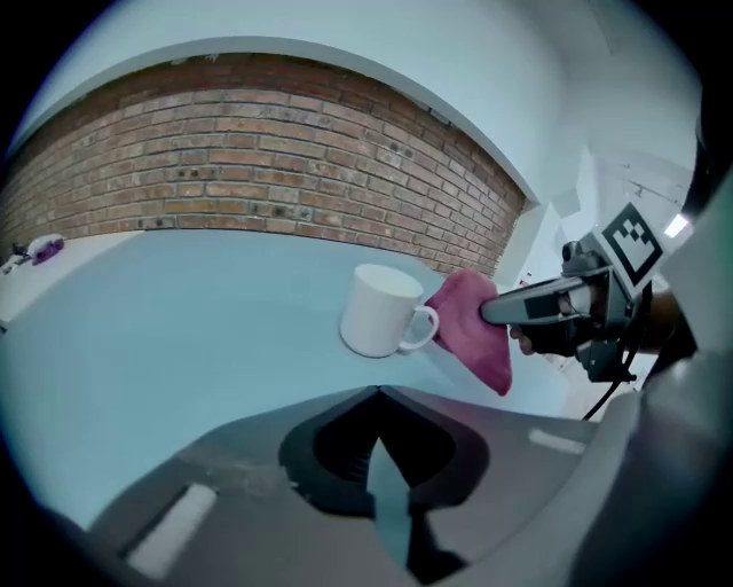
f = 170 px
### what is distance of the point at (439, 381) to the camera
roughly 19.7cm

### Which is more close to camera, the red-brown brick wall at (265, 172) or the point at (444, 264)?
the red-brown brick wall at (265, 172)

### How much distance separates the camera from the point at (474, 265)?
roughly 106.0cm

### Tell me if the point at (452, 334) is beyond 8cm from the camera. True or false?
true

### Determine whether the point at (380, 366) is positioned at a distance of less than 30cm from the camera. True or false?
true

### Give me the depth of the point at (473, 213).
roughly 84.0cm

